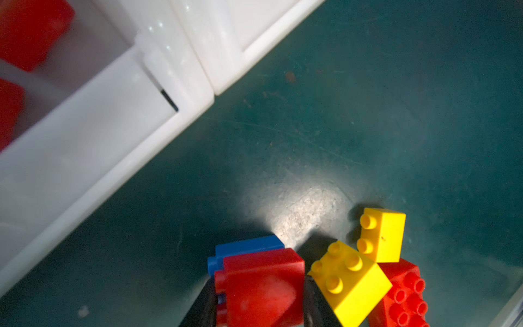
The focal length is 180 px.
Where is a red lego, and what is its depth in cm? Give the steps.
Location: (260, 279)
Edges: (215, 287), (303, 287)
Size in pixels = 303 - 215 = 88 px
Actual size ≈ 4.0 cm
Depth = focal length · actual size / size in pixels = 180 · 4.0 / 88 = 8.2 cm
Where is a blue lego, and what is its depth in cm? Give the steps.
Location: (267, 243)
Edges: (207, 264), (276, 236)
Size in pixels = √((276 - 207)² + (264 - 236)²) = 74 px
Actual size ≈ 4.2 cm
Depth = focal length · actual size / size in pixels = 180 · 4.2 / 74 = 10.2 cm
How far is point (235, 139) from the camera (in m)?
0.11
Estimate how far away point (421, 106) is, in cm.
13.7
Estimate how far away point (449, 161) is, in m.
0.15
